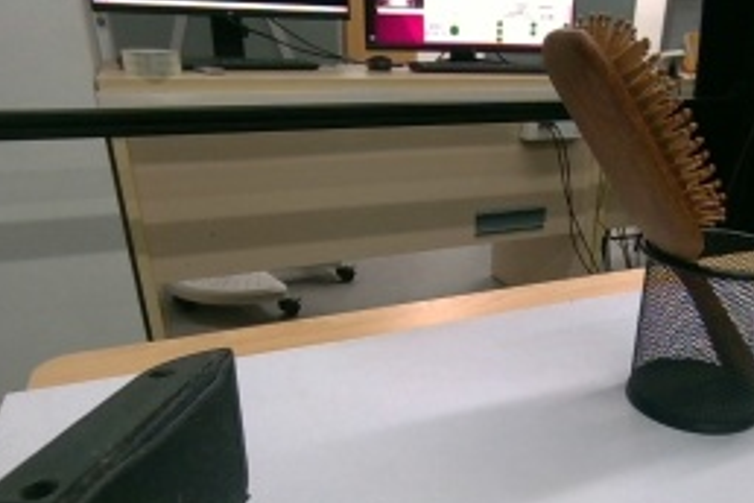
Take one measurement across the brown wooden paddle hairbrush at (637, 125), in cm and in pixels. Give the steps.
Physical size ≈ 11.9 cm
Edge pixels: (579, 24), (704, 242)
Apparent size = √((704 − 579)² + (242 − 24)²) = 251 px
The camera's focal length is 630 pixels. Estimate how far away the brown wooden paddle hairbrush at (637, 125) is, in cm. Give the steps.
Depth = focal length × physical size / apparent size = 630 × 11.9 / 251 = 29.9 cm
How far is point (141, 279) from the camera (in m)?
1.35
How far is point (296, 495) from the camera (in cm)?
30.1
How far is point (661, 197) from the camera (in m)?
0.30
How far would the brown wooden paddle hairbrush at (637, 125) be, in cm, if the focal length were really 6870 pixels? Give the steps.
Depth = focal length × physical size / apparent size = 6870 × 11.9 / 251 = 325.7 cm
